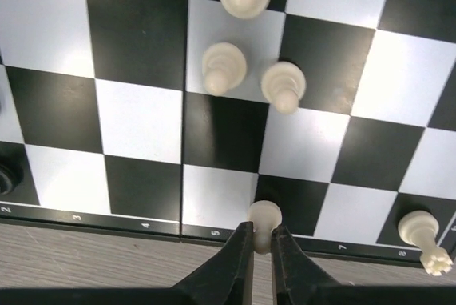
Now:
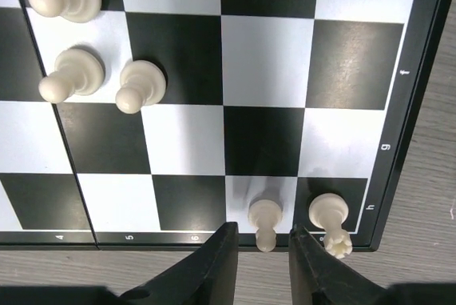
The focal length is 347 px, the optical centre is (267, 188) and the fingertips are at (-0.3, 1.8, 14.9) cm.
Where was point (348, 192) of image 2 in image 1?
[440, 212]
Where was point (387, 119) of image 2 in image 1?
out of view
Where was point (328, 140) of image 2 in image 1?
[437, 160]
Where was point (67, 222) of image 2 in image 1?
[158, 211]
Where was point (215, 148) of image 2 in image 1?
[328, 155]
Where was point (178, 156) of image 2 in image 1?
[290, 159]
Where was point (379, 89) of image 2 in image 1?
out of view
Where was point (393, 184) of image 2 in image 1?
out of view
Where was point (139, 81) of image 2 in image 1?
[291, 83]
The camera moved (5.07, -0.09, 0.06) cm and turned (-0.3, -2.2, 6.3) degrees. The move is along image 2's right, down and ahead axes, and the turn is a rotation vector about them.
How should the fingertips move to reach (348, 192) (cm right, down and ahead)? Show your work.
Match in image 1: (440, 212)
Lens distortion: small
Corrected for the turn = (440, 212) rotated by (0.3, 2.2, -6.3) degrees = (458, 190)
Shift in x = 458 - 348 = 110 px
Pixels from centre = 458 - 267 = 191 px
Depth = (focal length * move right - pixels from centre * move ahead) / shift = (347 * 5.07 - 191 * 0.06) / 110 = (1759.29 - 11.46) / 110 = 1747.83 / 110 = 15.9 cm
Right of the camera = (x - centre x) * depth / focal length = (348 - 267) * 15.9 / 347 = 3.7 cm
Down from the camera = (y - centre y) * depth / focal length = (192 - 188) * 15.9 / 347 = 0.2 cm
From the fingertips = (right, down, depth) - fingertips = (3.7, 0.2, 15.9) - (-0.3, 1.8, 14.9) = (4.0, -1.6, 1.0) cm
If I closed now, would that point be between the fingertips? no
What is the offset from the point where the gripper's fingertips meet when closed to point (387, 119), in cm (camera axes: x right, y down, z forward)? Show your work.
Match in image 1: out of view, so can't triangulate
Depth ~ 13.9 cm
Right of the camera = (x - centre x) * depth / focal length = (387 - 267) * 13.9 / 347 = 4.8 cm
Down from the camera = (y - centre y) * depth / focal length = (119 - 188) * 13.9 / 347 = -2.8 cm
From the fingertips = (right, down, depth) - fingertips = (4.8, -2.8, 13.9) - (-0.3, 1.8, 14.9) = (5.1, -4.6, -1.0) cm
If I closed now, would that point be between the fingertips? no
